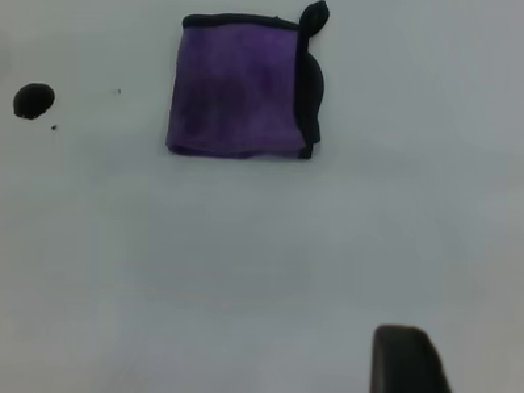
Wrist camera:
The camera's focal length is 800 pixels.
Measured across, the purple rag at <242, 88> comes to 4.4 inches.
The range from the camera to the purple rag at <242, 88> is 23.0 inches.
